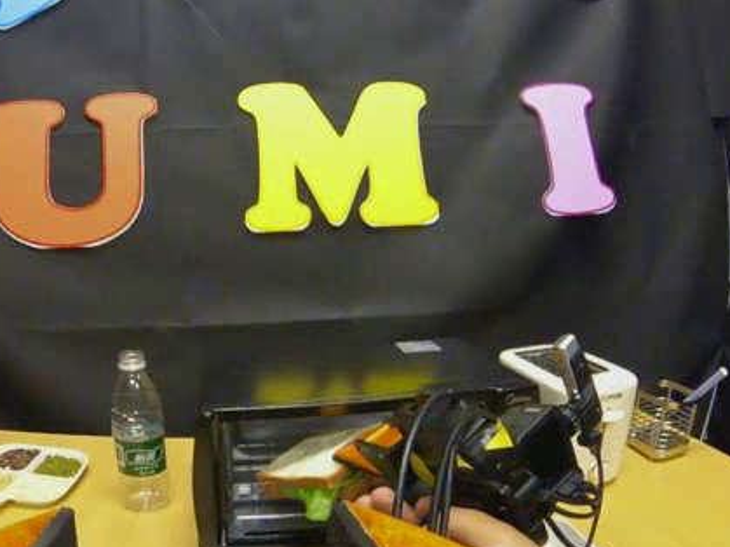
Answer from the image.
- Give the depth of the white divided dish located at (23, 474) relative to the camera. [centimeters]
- approximately 53.9 cm
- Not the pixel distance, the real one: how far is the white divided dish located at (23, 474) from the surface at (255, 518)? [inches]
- approximately 12.2 in
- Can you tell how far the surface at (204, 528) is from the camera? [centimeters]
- approximately 44.5 cm
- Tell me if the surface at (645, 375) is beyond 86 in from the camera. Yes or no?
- no
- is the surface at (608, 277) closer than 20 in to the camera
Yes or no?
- no
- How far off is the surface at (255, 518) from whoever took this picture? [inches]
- approximately 19.0 in
